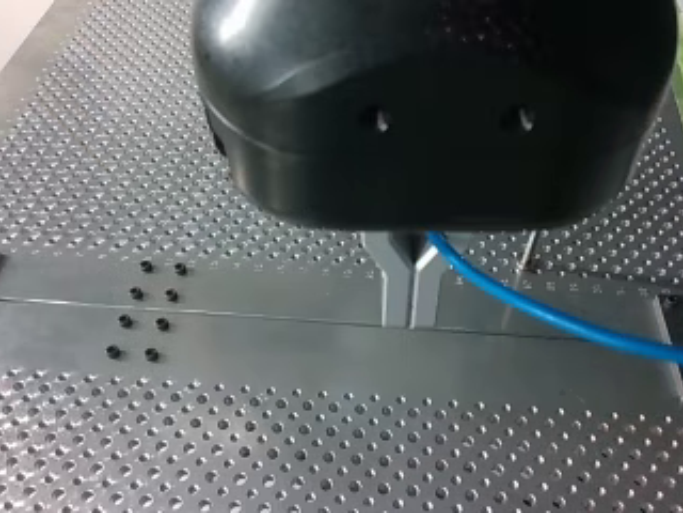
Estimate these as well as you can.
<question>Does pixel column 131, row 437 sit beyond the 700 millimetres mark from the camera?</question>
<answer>No.</answer>
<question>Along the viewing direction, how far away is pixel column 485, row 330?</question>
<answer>53.4 centimetres.</answer>
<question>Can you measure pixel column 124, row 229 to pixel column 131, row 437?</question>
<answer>21.5 centimetres.</answer>
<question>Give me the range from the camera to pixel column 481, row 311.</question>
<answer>54.7 centimetres.</answer>
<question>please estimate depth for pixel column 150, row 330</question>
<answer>53.4 centimetres.</answer>
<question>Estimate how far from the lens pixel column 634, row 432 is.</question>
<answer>47.1 centimetres.</answer>
